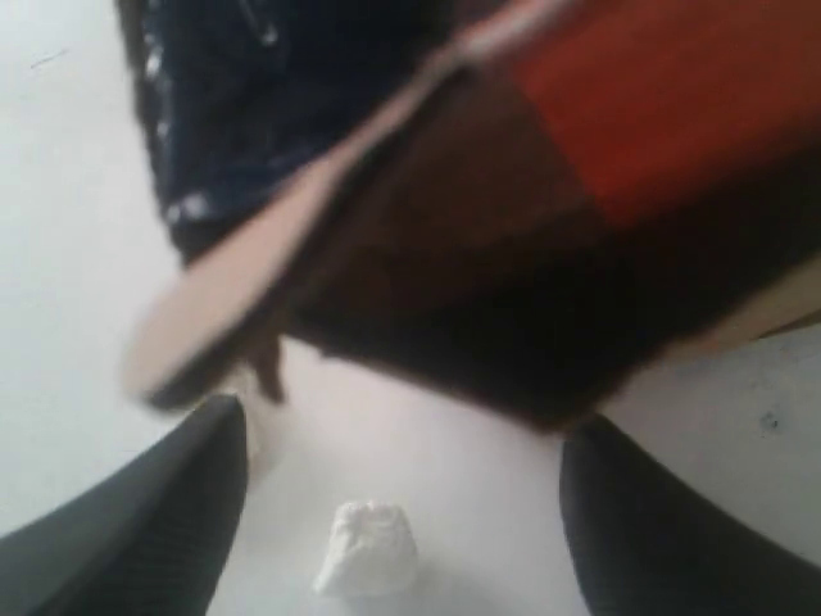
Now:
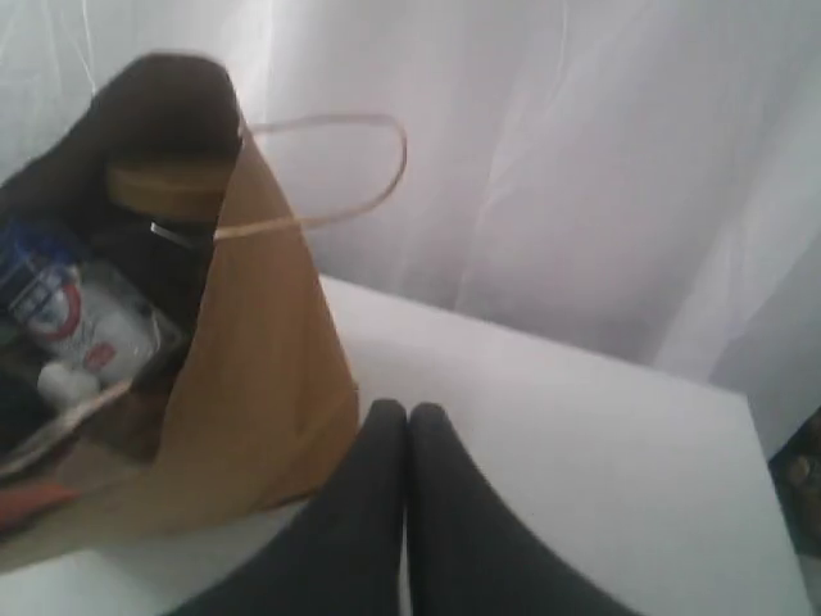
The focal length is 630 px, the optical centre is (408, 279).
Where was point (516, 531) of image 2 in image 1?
on the gripper
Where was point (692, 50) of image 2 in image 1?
out of view
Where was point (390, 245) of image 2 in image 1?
out of view
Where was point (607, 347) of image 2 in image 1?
out of view
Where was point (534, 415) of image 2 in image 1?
out of view
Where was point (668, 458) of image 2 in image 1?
out of view
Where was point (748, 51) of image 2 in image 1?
out of view
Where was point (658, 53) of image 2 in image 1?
out of view
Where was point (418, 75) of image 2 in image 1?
out of view
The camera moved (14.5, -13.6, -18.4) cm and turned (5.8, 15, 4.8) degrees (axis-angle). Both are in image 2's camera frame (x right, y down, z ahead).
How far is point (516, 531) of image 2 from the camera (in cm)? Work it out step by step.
In image 1: it moves with the camera, so can't triangulate
Estimated depth ≈ 7.7 cm
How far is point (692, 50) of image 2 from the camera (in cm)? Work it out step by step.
In image 1: out of view, so can't triangulate
Estimated depth ≈ 50.6 cm
